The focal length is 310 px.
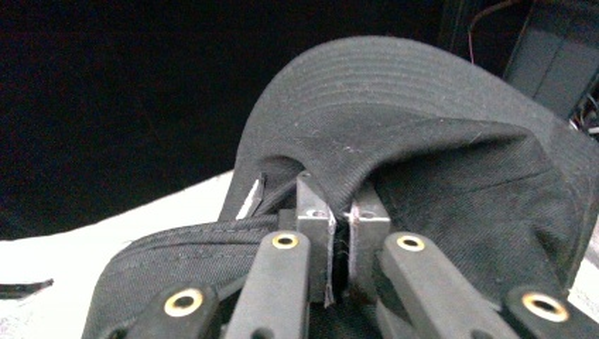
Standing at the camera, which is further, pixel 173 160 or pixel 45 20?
pixel 173 160

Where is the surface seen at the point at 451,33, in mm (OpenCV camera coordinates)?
(583, -521, 1167)

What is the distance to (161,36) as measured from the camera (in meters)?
0.82

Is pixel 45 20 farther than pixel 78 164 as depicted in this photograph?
No

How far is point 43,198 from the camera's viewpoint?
0.98 meters

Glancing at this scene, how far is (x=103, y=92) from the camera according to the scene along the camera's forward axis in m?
0.85

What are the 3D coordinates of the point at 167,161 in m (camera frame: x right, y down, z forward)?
(-0.462, -0.026, 1.076)

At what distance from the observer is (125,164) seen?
1017 mm

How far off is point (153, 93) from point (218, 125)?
0.23 meters

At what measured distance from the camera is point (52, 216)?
104.3 cm

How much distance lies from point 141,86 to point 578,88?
4.528 feet

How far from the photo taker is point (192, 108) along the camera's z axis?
0.98 m

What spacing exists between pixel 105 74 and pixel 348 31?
0.76 meters

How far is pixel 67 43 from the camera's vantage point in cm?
74.9

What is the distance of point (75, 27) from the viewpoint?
0.73 m

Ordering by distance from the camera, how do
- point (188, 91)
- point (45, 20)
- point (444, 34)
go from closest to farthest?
point (45, 20) → point (188, 91) → point (444, 34)

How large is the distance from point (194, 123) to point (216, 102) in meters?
0.10

